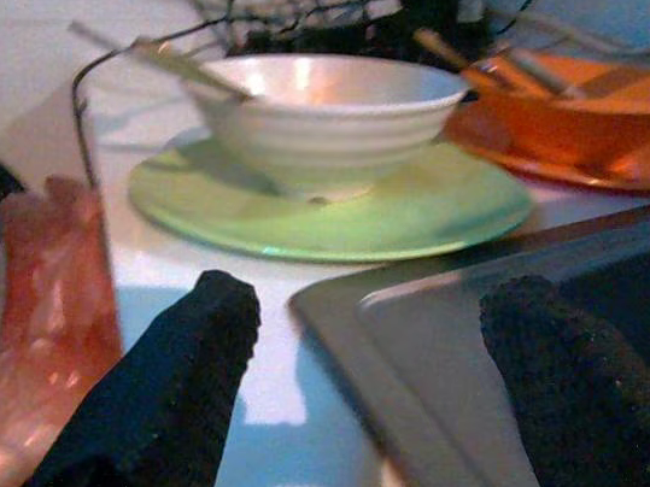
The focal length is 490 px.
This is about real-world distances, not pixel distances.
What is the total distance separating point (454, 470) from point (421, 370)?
0.040 m

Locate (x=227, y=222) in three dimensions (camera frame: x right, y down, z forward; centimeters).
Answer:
(-5.1, -1.1, 25.5)

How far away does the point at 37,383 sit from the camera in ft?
1.396

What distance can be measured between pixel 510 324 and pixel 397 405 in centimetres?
7.3

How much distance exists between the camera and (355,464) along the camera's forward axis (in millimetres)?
136

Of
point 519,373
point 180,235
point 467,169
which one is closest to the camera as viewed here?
point 519,373

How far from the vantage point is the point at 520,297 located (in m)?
0.089

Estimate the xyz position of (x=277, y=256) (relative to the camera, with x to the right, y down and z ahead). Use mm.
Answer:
(-23, 6, 235)

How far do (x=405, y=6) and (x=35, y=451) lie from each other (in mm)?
668

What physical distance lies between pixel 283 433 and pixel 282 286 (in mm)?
78

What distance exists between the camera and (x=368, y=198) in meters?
0.283

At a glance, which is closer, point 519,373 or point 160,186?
point 519,373

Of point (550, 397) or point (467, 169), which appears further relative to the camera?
point (467, 169)

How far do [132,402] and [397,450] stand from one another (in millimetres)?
97

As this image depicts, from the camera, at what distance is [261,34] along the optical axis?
0.646m

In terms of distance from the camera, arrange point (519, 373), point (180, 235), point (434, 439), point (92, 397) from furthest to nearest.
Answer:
point (180, 235) > point (434, 439) > point (519, 373) > point (92, 397)

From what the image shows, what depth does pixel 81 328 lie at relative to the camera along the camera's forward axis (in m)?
0.432

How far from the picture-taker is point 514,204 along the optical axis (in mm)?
265

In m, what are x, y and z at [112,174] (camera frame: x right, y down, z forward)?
(-0.145, -0.047, 0.337)

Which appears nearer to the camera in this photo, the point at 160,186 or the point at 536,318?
the point at 536,318

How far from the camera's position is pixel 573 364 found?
0.070 metres

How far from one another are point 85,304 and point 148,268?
0.250 metres

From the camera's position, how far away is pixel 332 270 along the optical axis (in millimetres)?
224
